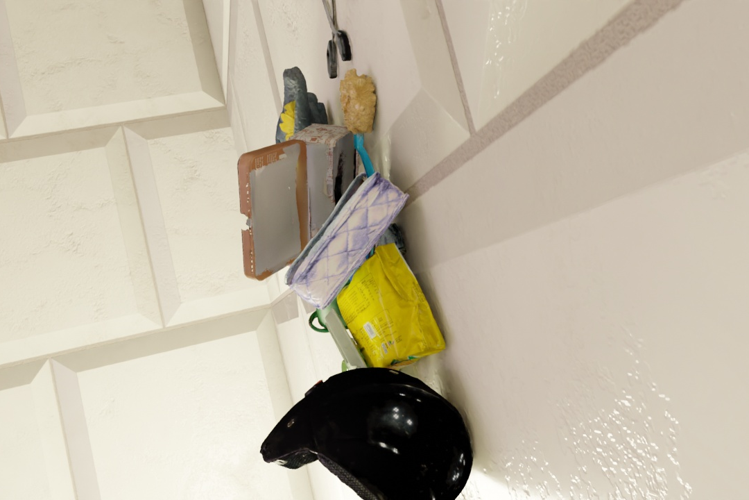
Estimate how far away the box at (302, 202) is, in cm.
93.3
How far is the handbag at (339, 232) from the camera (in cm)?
85.0
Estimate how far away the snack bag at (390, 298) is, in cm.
91.2
